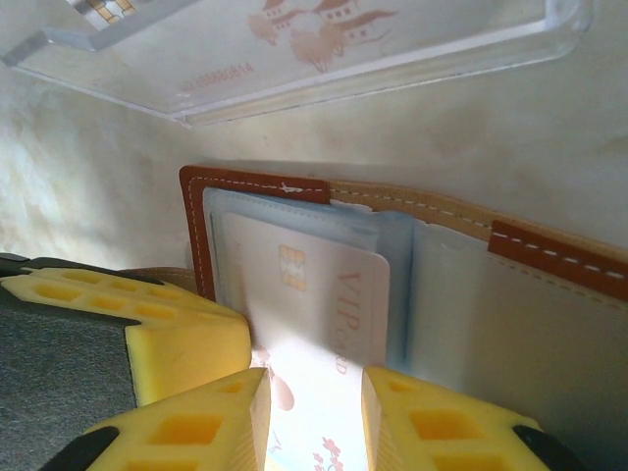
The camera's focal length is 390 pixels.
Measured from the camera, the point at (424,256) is 8.8 cm away.
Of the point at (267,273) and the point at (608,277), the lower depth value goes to the point at (608,277).
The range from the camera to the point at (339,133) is 9.4 cm.
